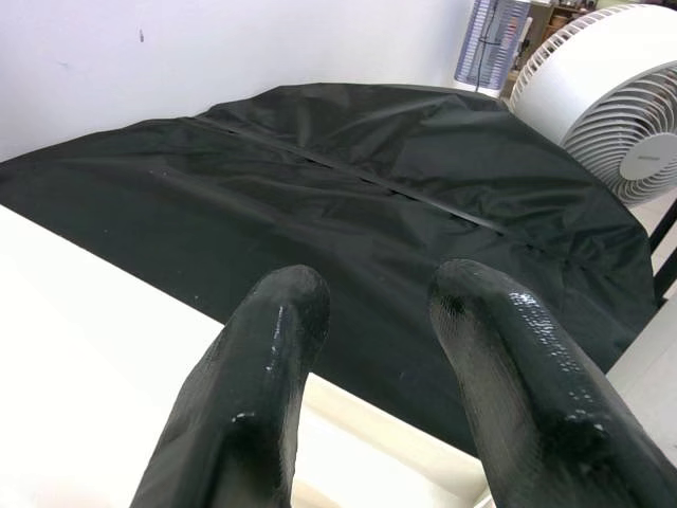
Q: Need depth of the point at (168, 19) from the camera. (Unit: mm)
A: 525 mm
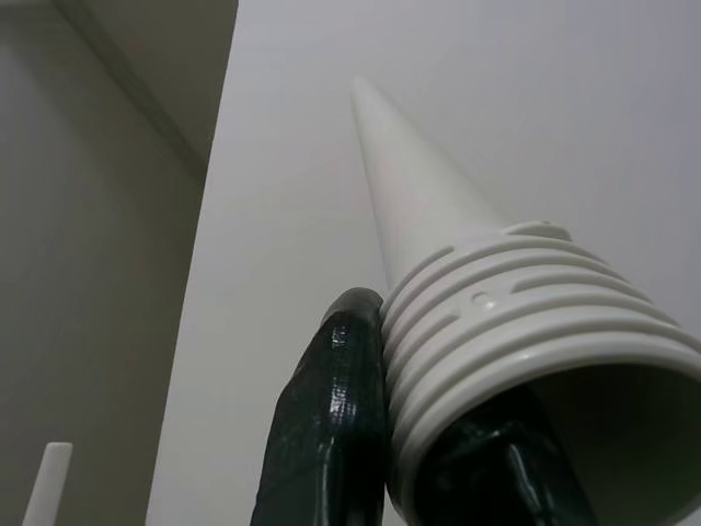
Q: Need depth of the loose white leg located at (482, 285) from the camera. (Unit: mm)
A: 64 mm
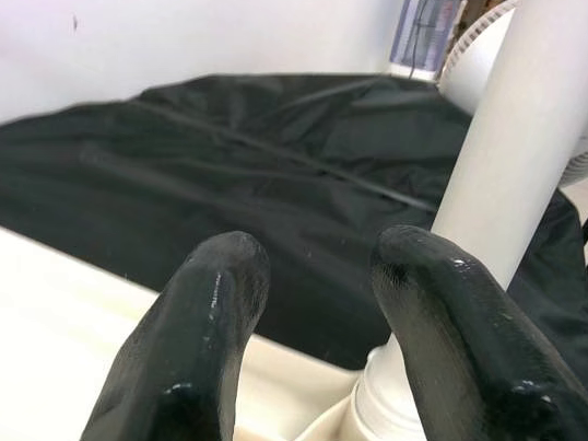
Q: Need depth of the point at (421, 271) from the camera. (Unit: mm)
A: 76 mm
